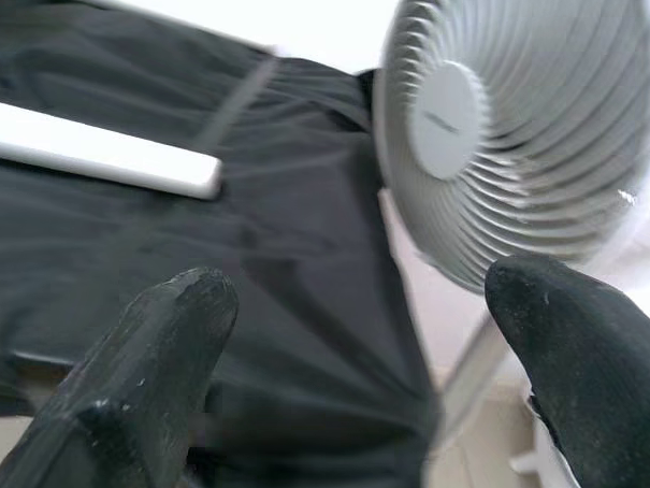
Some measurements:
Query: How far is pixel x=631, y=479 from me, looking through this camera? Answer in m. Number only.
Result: 0.062
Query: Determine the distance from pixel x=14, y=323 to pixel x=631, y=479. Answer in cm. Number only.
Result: 19.5
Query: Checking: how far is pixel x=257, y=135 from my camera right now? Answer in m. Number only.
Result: 0.353
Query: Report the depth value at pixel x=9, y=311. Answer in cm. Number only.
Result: 16.9
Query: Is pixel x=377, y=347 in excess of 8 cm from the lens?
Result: Yes.
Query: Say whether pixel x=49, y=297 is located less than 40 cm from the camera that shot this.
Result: Yes.
